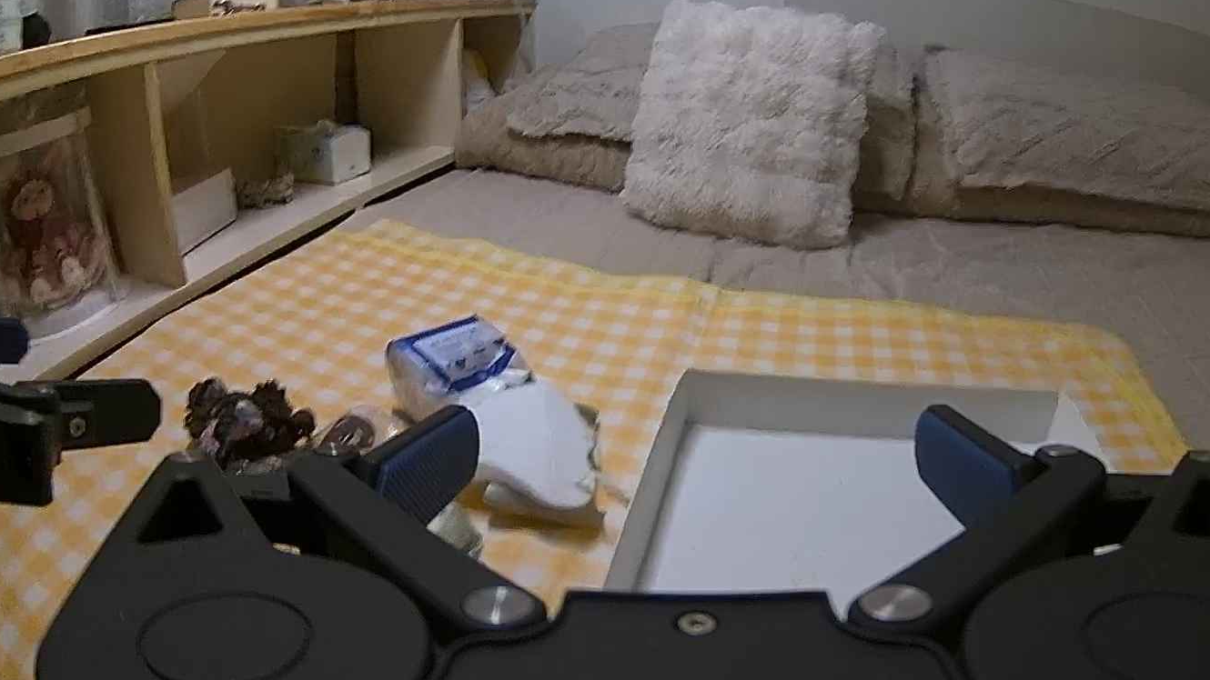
breadth of the fluffy cushion at (751, 114) - 346 mm
depth of the shallow white box at (771, 484) - 472 mm
the yellow checked cloth at (311, 324) observed depth - 610 mm
range to the fluffy cushion at (751, 114) - 970 mm
